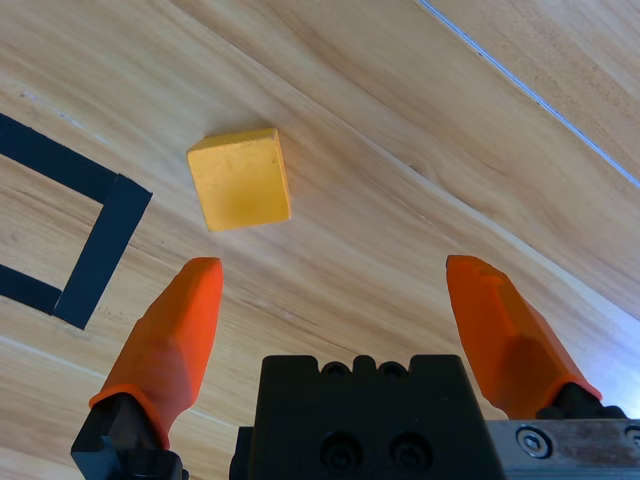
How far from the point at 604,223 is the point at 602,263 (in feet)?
0.096

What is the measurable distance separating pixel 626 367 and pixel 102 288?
1.230 feet

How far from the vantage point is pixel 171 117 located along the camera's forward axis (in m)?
0.198

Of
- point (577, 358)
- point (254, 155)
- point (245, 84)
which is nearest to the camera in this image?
point (254, 155)

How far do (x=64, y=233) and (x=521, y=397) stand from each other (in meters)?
0.232

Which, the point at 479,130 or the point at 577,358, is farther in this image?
the point at 577,358

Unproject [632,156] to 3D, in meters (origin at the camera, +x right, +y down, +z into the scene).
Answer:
(0.184, -0.054, 0.228)

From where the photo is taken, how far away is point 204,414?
0.276 m

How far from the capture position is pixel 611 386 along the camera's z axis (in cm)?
30.2

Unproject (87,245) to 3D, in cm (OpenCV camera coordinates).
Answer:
(-13.2, -0.2, 22.1)

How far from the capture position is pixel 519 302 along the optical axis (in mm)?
112

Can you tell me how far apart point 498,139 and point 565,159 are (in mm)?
45

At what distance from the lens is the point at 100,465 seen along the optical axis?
7.4cm

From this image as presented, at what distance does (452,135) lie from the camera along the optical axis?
21.4 centimetres

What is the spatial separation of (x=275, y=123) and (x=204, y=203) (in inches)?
2.36

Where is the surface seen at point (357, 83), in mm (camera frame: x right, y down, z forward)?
(19, -84, 199)

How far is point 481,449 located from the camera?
2.52 inches

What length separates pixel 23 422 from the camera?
265 mm

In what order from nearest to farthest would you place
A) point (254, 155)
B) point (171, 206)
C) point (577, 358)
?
point (254, 155) < point (171, 206) < point (577, 358)

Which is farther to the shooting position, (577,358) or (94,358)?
(577,358)

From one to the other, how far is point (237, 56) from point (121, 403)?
167 millimetres

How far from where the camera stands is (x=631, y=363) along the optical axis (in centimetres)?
29.4

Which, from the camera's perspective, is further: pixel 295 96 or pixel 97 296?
pixel 97 296
